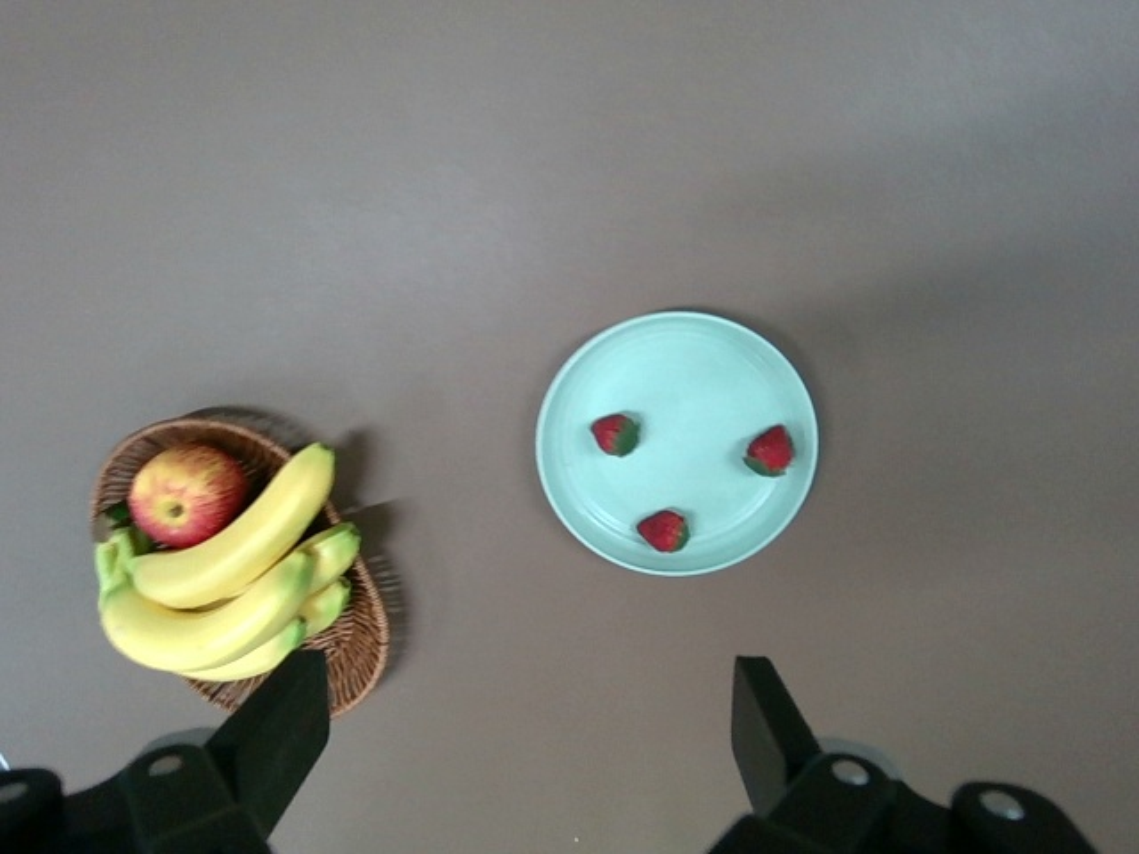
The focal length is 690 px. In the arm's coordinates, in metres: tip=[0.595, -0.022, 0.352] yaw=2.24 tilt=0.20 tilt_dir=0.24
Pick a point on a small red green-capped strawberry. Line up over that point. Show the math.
Small red green-capped strawberry: pixel (614, 431)
Where the gripper would land: (600, 390)
Error right in the picture ≈ 0.011 m
Error up in the picture ≈ -0.024 m
Picture right, in the arm's axes = (cos(yaw), sin(yaw)) = (cos(2.24), sin(2.24)) = (-0.620, 0.784)
Picture up, in the arm's axes = (-sin(yaw), cos(yaw)) = (-0.784, -0.620)
Move = error right × picture right + error up × picture up = 0.011 × (-0.620, 0.784) + (-0.024) × (-0.784, -0.620) = (0.012, 0.024) m
New position = tip + move = (0.595, -0.022) + (0.012, 0.024) = (0.607, 0.002) m
Length of the move = √(0.012² + 0.024²) = 0.027 m
Lined up before moving (within 0.02 m)? 0.027 ≥ 0.02, so no
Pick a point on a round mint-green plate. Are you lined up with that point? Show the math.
Round mint-green plate: pixel (705, 383)
Where the gripper would land: (600, 390)
Error right in the picture ≈ 0.075 m
Error up in the picture ≈ 0.004 m
Picture right, in the arm's axes = (cos(yaw), sin(yaw)) = (cos(2.24), sin(2.24)) = (-0.620, 0.784)
Picture up, in the arm's axes = (-sin(yaw), cos(yaw)) = (-0.784, -0.620)
Move = error right × picture right + error up × picture up = 0.075 × (-0.620, 0.784) + 0.004 × (-0.784, -0.620) = (-0.050, 0.056) m
New position = tip + move = (0.595, -0.022) + (-0.050, 0.056) = (0.545, 0.034) m
Length of the move = √((-0.050)² + 0.056²) = 0.075 m
Lined up (within 0.02 m)? 0.075 ≥ 0.02, so no
